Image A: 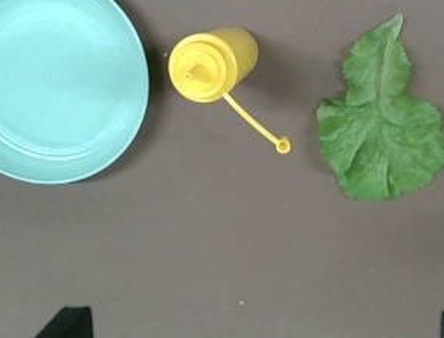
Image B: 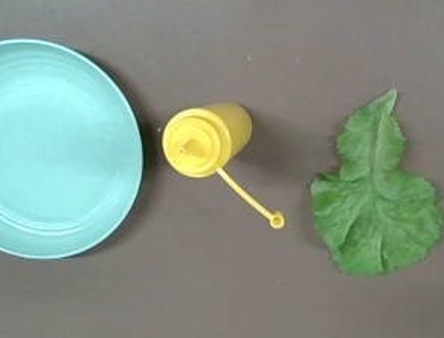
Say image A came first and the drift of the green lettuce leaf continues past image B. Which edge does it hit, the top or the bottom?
The bottom
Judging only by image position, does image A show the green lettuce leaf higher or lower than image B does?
Higher
